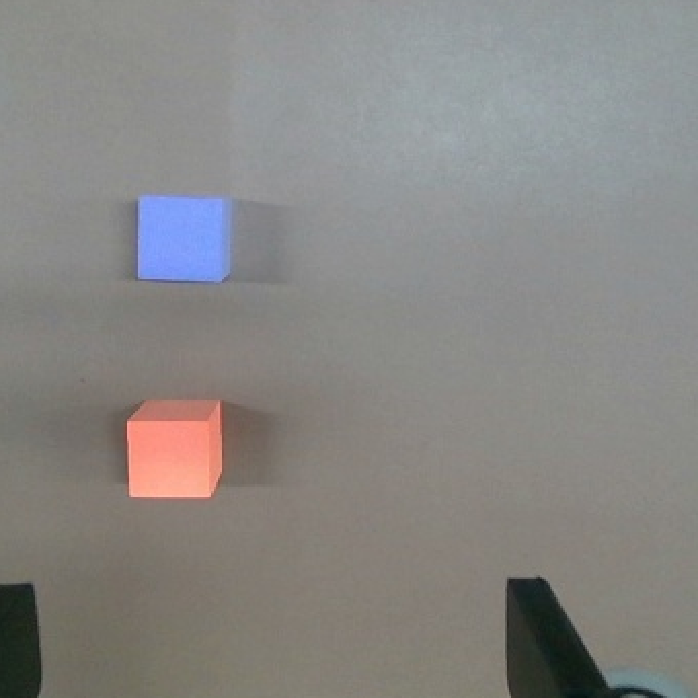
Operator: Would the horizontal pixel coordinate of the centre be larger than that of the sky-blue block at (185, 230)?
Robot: yes
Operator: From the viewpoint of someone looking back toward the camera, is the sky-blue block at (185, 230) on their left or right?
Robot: right
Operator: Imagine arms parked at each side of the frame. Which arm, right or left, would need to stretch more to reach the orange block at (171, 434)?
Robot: right
